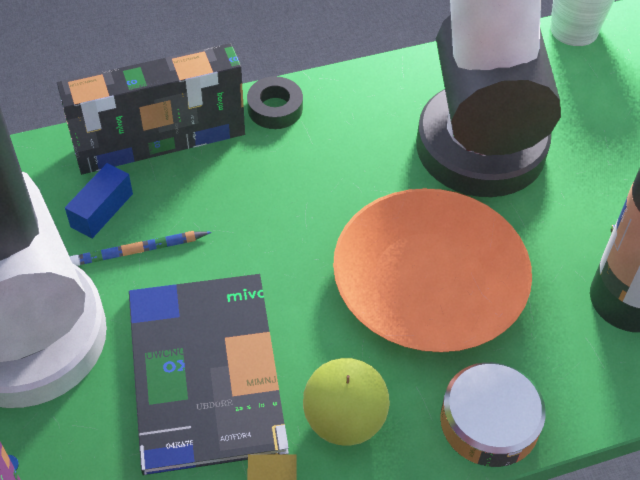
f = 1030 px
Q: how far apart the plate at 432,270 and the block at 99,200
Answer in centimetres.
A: about 32.4 centimeters
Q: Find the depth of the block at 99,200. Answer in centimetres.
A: about 98.1 centimeters
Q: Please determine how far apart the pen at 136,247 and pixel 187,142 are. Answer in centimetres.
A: about 13.8 centimeters
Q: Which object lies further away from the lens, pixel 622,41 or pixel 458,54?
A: pixel 622,41
